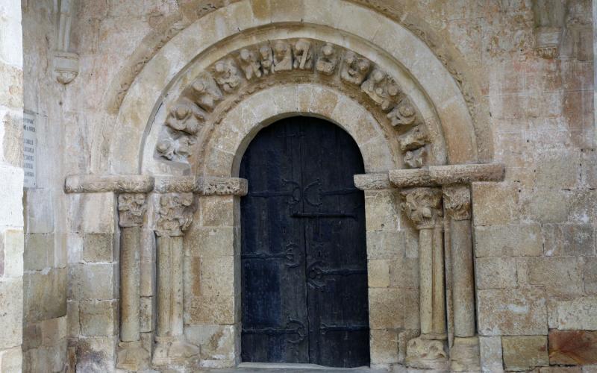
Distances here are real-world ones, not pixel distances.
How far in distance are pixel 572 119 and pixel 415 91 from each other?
3.93 ft

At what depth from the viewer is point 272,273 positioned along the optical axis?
6641 millimetres

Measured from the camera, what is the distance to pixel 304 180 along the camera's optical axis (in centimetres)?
662

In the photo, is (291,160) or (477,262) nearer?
(477,262)

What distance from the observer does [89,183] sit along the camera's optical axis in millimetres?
6152

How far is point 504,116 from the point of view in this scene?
5.73 metres

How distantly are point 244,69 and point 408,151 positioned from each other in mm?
1535

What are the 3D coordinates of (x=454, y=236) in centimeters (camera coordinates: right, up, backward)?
(119, -38, -579)

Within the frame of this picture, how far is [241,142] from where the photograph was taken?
21.4 feet

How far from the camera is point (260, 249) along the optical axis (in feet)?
21.9

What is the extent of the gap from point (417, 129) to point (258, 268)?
6.05ft

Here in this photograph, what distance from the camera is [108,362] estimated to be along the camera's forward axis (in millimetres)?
6062

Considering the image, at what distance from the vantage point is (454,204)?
18.9 feet

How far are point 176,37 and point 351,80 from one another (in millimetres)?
1485

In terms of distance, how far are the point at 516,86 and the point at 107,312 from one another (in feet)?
11.9

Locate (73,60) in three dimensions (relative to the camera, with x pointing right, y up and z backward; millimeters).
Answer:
(-1855, 1043, -6285)

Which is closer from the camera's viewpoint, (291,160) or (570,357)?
(570,357)

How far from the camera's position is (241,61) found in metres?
6.37

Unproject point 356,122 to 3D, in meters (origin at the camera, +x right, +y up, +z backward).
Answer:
(0.48, 0.53, -6.31)

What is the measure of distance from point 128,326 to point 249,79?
7.39ft
